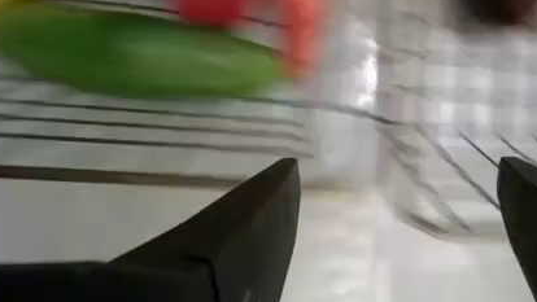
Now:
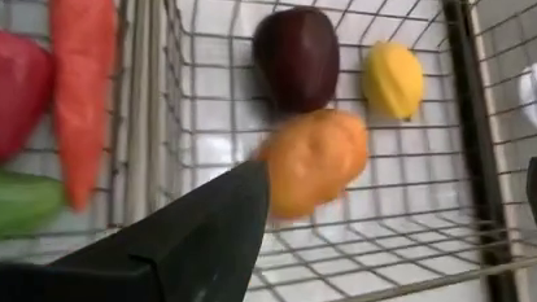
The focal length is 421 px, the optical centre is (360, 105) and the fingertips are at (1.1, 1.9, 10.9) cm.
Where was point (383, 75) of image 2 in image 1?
out of view
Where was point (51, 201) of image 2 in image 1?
[266, 72]
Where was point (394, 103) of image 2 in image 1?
out of view
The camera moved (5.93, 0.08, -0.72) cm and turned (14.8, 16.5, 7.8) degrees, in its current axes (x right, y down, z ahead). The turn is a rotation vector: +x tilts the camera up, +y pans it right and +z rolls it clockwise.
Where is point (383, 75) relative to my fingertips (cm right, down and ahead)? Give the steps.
Same point in image 1: out of view, so can't triangulate
Estimated depth ≈ 34.2 cm
Right of the camera = (x - centre x) * depth / focal length = (383 - 360) * 34.2 / 421 = 1.9 cm
Down from the camera = (y - centre y) * depth / focal length = (75 - 105) * 34.2 / 421 = -2.4 cm
From the fingertips = (right, down, depth) - fingertips = (1.9, -2.4, 34.2) - (1.1, 1.9, 10.9) = (0.8, -4.3, 23.3) cm
Would closing now pinch that exact spot? no
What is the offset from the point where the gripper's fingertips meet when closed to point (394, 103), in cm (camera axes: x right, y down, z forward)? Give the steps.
Same point in image 1: out of view, so can't triangulate
Estimated depth ≈ 34.0 cm
Right of the camera = (x - centre x) * depth / focal length = (394 - 360) * 34.0 / 421 = 2.7 cm
Down from the camera = (y - centre y) * depth / focal length = (103 - 105) * 34.0 / 421 = -0.2 cm
From the fingertips = (right, down, depth) - fingertips = (2.7, -0.2, 34.0) - (1.1, 1.9, 10.9) = (1.6, -2.1, 23.1) cm
Would closing now pinch that exact spot? no
